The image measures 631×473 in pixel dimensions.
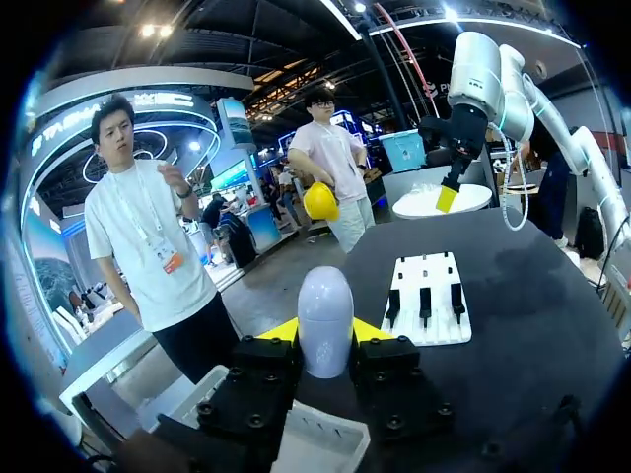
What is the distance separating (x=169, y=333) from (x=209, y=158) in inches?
187.60

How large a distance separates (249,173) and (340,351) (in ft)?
13.020

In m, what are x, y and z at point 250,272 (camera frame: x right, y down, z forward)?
(-1.081, 0.456, 2.879)

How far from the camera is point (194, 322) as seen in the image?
58.5 centimetres

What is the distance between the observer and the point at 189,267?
0.633 metres

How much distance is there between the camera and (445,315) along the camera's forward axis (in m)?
0.296

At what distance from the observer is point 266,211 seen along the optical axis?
11.513 feet

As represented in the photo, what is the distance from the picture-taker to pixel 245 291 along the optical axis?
2.331 meters

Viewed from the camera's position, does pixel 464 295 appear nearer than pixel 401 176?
Yes

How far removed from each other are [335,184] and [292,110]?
5.510 meters

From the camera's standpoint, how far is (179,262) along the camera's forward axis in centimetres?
58.9

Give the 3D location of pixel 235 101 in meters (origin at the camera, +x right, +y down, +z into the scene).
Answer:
(-1.606, -2.492, 2.845)

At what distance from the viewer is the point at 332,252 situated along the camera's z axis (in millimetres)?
2653

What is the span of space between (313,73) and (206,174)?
156.52 inches

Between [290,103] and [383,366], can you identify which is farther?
[290,103]

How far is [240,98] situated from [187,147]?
1898 millimetres

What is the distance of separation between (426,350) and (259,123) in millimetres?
6418

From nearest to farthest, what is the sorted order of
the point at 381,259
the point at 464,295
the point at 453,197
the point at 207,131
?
the point at 453,197
the point at 464,295
the point at 381,259
the point at 207,131

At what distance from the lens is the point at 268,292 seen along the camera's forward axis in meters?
2.135

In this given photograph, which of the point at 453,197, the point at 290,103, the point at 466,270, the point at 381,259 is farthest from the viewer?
the point at 290,103

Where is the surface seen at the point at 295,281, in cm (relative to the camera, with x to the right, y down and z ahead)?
(-32.1, 43.4, 220.6)

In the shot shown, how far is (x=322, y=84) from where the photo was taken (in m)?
4.542

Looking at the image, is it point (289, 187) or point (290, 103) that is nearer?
point (289, 187)
